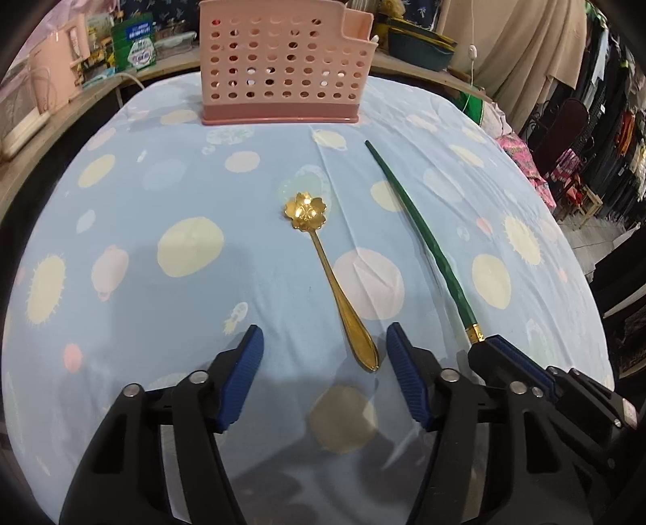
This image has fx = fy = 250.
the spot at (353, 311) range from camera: 13.3 cm
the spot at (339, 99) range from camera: 23.4 cm
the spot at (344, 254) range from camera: 15.5 cm
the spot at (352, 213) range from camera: 17.5 cm
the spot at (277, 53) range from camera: 17.2 cm
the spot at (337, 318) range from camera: 13.2 cm
